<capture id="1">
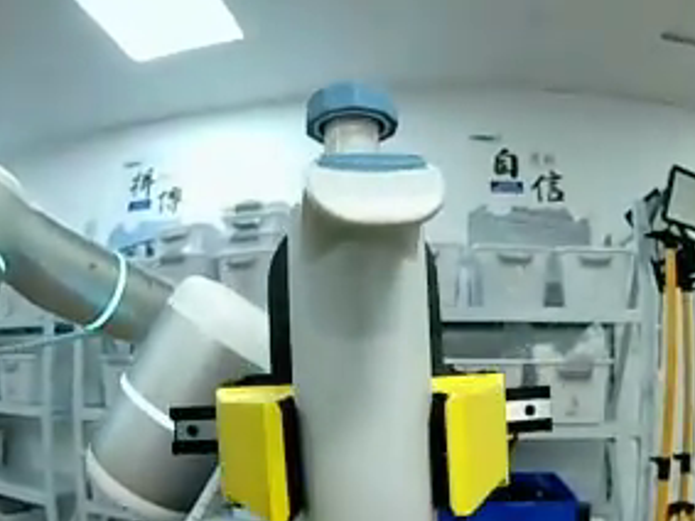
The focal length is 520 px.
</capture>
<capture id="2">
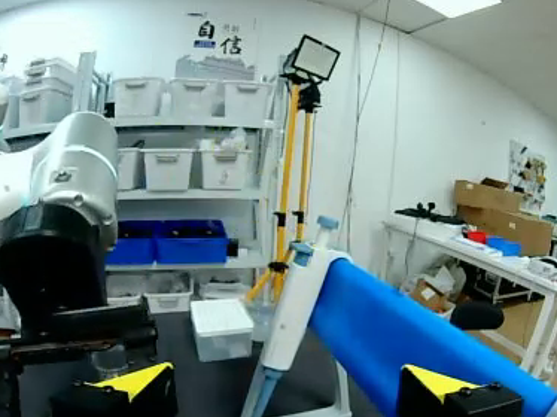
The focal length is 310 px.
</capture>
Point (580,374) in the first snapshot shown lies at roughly one hundred sixty centimetres from the camera.
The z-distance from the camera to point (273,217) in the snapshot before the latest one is two hundred three centimetres.
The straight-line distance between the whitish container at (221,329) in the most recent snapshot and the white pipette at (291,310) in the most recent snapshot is thirty centimetres.
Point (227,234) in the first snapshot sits two hundred nine centimetres from the camera.
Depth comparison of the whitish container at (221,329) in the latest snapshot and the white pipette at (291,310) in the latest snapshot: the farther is the whitish container.
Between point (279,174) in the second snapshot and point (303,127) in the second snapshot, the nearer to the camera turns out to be point (279,174) in the second snapshot.
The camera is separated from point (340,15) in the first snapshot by two hundred fourteen centimetres.
